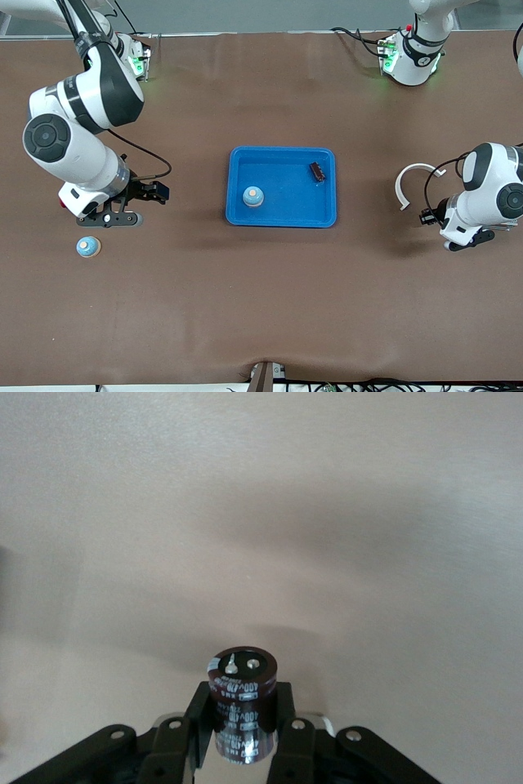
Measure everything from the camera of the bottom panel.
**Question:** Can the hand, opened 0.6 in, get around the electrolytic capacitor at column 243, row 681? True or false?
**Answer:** false

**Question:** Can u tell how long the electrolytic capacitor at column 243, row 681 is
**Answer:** 5.3 cm

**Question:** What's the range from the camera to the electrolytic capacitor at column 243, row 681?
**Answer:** 13.2 cm

